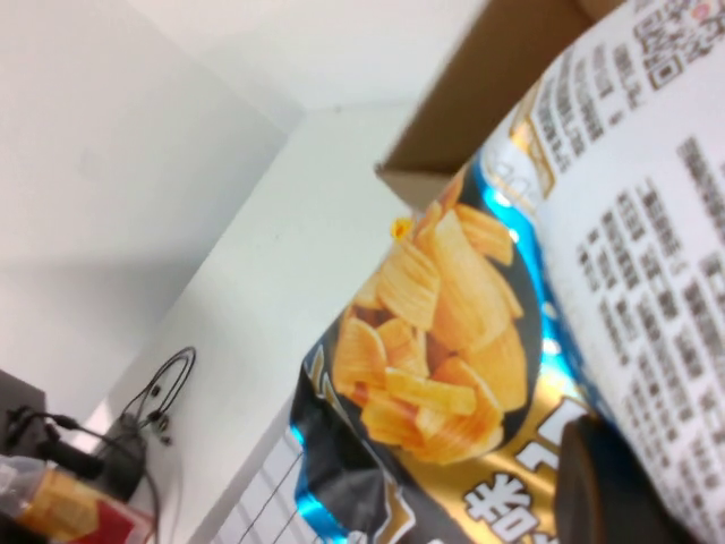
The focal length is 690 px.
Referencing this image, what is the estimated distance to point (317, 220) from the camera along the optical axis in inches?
38.42

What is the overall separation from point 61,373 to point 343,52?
0.899 meters

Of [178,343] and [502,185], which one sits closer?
[502,185]

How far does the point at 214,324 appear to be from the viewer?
41.76 inches

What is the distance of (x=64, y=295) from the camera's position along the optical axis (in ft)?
4.494

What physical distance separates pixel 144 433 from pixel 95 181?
561mm

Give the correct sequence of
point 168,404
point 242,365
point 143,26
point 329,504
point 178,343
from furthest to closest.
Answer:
point 143,26
point 178,343
point 168,404
point 242,365
point 329,504

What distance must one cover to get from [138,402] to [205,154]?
553 millimetres

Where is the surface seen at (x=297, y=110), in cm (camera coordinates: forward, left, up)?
(128.4, 11.6, 33.0)

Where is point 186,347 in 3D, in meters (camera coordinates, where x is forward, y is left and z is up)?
(1.093, 0.275, -0.095)

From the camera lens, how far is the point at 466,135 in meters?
0.504

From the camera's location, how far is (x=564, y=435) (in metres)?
0.113

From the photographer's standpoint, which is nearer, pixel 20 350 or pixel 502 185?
pixel 502 185

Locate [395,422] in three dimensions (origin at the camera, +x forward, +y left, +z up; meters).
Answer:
(0.154, -0.008, -0.030)

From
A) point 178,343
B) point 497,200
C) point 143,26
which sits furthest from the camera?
point 143,26

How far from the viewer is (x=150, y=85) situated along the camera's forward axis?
1341mm

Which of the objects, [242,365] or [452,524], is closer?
[452,524]

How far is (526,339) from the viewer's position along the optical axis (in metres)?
0.133

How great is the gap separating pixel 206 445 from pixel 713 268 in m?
0.808

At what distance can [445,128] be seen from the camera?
0.496 meters

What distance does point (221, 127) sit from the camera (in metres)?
1.424

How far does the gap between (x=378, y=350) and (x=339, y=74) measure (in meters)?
0.912
